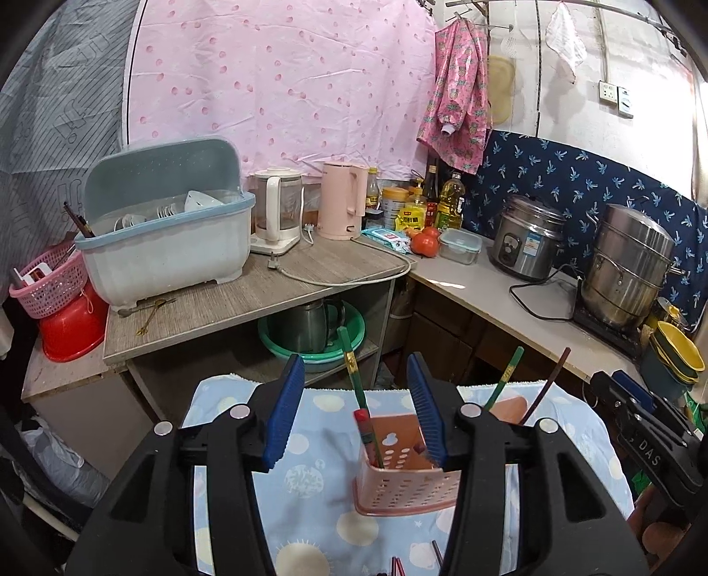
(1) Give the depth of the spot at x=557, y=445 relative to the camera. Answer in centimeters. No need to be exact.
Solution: Approx. 5 centimeters.
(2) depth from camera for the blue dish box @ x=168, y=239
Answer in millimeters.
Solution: Approx. 421 millimeters.
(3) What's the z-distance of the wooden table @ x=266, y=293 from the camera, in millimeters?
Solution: Approx. 561 millimeters.
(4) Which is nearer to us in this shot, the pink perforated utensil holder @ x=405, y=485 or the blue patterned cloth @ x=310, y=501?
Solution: The pink perforated utensil holder.
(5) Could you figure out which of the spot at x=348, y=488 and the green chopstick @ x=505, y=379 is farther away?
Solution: The spot at x=348, y=488.
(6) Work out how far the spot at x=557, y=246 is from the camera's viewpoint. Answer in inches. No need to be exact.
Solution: Approx. 29 inches.
